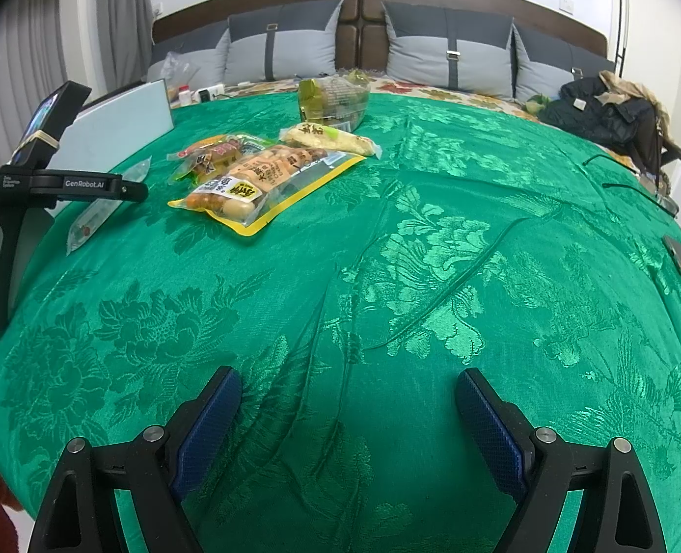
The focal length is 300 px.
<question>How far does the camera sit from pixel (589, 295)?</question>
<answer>Approximately 15 cm</answer>
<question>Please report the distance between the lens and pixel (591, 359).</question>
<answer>Approximately 12 cm</answer>
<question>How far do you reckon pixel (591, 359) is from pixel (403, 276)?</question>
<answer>Approximately 12 cm</answer>
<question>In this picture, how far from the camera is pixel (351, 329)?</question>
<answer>Approximately 14 cm</answer>
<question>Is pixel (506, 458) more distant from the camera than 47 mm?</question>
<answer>Yes</answer>
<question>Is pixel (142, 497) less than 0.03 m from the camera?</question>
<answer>No</answer>
